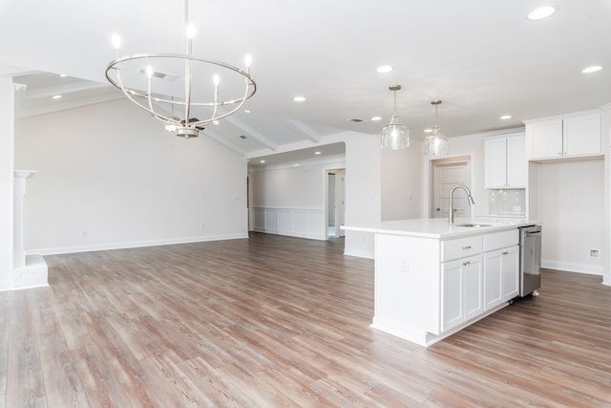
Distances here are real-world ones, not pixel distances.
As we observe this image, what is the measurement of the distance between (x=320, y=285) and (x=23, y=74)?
15.6ft

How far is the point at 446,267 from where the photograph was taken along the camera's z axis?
9.11ft

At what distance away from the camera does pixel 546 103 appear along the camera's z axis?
14.6 feet

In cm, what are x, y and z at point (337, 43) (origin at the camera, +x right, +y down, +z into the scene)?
(25, -127, 272)

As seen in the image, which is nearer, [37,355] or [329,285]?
[37,355]

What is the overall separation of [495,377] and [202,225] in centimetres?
826

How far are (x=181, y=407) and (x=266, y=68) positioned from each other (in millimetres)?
2781

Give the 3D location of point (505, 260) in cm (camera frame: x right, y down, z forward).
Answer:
(209, 59, 359)

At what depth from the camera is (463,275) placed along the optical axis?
9.78ft

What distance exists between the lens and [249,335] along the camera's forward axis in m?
2.98

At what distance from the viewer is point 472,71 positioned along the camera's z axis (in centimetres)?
331

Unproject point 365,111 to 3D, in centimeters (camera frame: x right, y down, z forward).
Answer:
(83, -130, 480)

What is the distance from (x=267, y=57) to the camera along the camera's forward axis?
3006 mm

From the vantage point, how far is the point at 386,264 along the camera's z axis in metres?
3.13

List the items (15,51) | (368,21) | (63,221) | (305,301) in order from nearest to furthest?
(368,21)
(15,51)
(305,301)
(63,221)

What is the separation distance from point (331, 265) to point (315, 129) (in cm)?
291

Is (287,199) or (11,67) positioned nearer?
(11,67)

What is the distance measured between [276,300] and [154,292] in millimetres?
1590

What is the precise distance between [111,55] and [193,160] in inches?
250

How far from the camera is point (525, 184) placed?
5.56m

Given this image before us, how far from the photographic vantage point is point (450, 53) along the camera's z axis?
2.92 meters

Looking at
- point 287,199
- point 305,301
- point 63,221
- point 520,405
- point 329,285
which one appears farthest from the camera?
point 287,199

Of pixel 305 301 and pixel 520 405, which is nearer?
pixel 520 405
